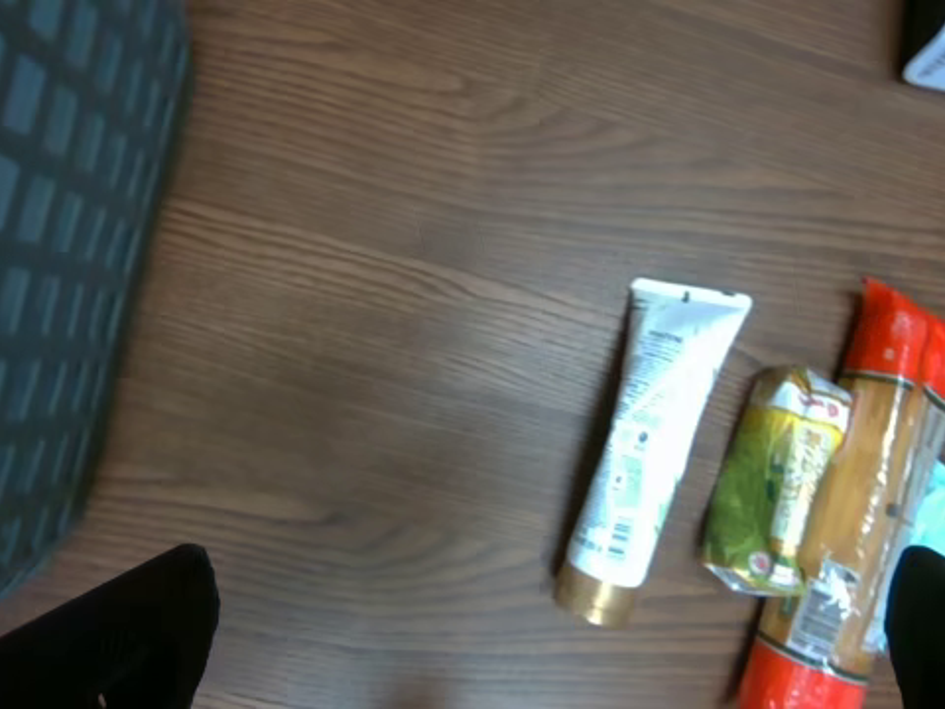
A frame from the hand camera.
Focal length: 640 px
range to the tube @ x=686, y=318 from gripper tips (inches): 12.3
